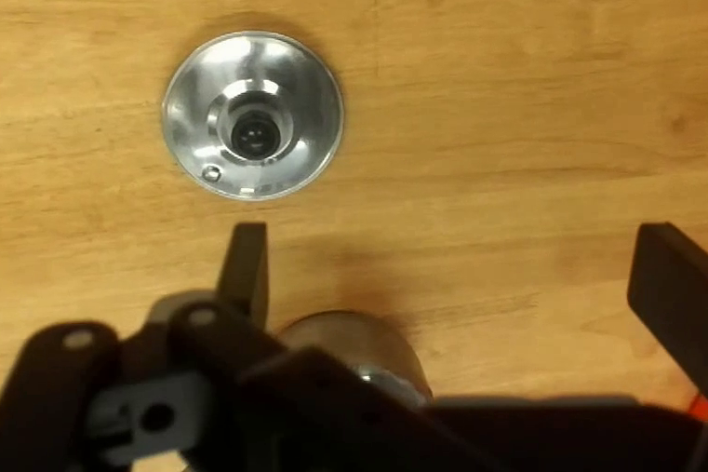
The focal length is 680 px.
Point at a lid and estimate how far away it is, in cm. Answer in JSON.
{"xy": [298, 101], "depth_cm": 34.9}
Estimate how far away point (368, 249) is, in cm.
41.2
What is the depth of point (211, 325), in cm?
11.1
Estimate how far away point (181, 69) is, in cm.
34.1
